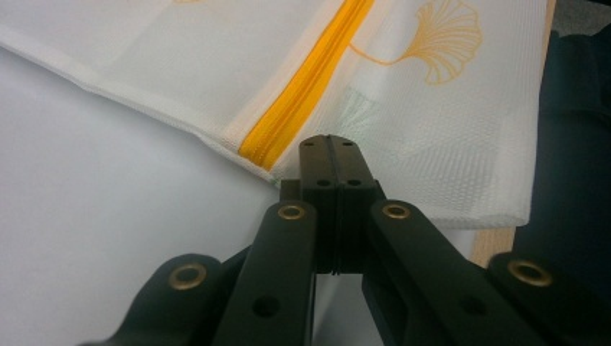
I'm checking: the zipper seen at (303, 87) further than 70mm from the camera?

Yes

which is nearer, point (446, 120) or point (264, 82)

point (446, 120)

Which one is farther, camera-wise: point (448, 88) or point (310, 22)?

point (310, 22)

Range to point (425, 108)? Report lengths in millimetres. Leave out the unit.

118

